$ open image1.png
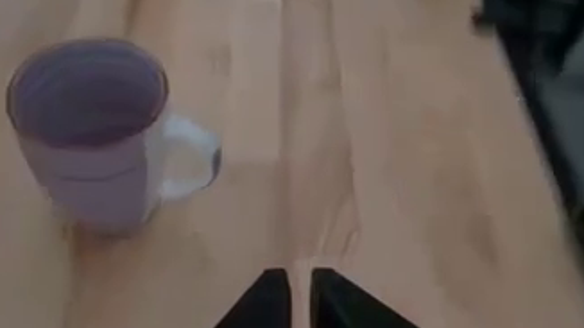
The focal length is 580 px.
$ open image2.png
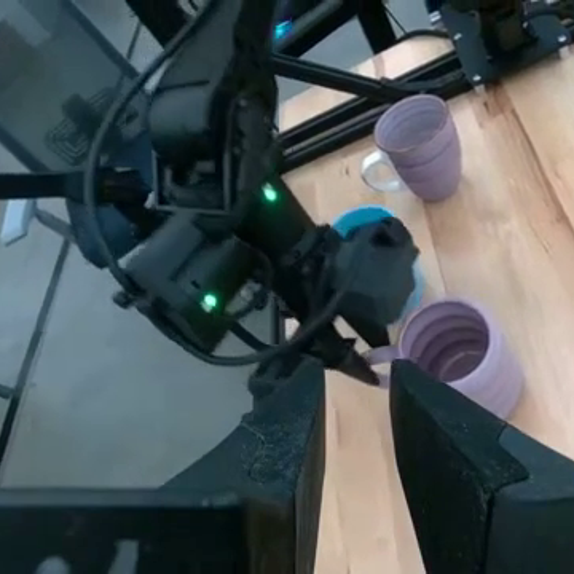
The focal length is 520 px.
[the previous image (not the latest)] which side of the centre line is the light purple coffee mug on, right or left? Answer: Left
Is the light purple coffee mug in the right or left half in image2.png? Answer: Right
